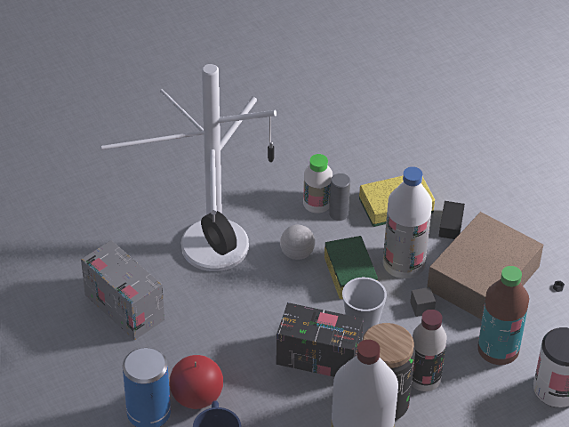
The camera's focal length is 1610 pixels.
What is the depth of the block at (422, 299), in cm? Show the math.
True span ≈ 3.7 cm
Edge pixels: (412, 304), (433, 296)
Span in pixels = √((433 − 412)² + (304 − 296)²) = 22 px
Depth = focal length × true span / span in pixels = 1610 × 3.7 / 22 = 270.8 cm
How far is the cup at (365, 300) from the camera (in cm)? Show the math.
True span ≈ 7.2 cm
Edge pixels: (348, 314), (383, 287)
Span in pixels = √((383 − 348)² + (314 − 287)²) = 44 px
Depth = focal length × true span / span in pixels = 1610 × 7.2 / 44 = 263.5 cm
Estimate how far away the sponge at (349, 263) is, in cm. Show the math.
True span ≈ 6.8 cm
Edge pixels: (330, 271), (369, 257)
Span in pixels = √((369 − 330)² + (271 − 257)²) = 41 px
Depth = focal length × true span / span in pixels = 1610 × 6.8 / 41 = 267.0 cm
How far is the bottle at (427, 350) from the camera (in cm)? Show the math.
True span ≈ 4.4 cm
Edge pixels: (415, 350), (444, 350)
Span in pixels = 444 − 415 = 29 px
Depth = focal length × true span / span in pixels = 1610 × 4.4 / 29 = 244.3 cm
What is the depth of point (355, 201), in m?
2.736
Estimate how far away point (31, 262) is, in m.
2.632
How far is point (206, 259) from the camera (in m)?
2.623
